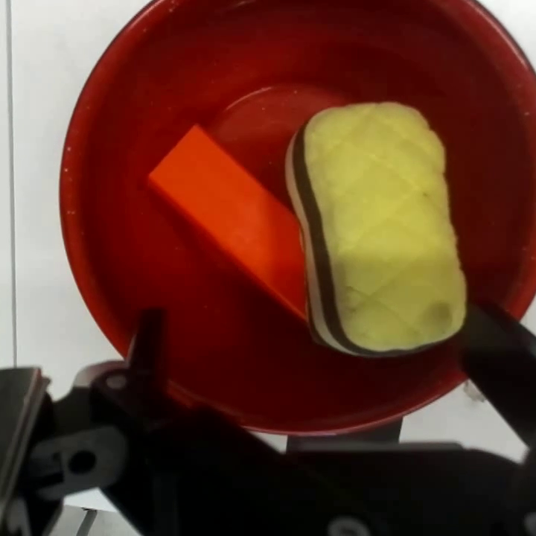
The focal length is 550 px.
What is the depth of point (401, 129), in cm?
17.8
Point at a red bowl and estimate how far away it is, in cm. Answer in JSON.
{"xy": [235, 65], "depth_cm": 20.8}
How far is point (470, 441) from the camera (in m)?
0.244
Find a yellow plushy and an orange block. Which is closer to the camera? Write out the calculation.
Yellow plushy: pixel (367, 188), depth ≈ 17.5 cm
Orange block: pixel (208, 187), depth ≈ 21.0 cm
Compare the depths: 17.5 < 21.0
Closer: yellow plushy
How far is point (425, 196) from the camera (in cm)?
17.5
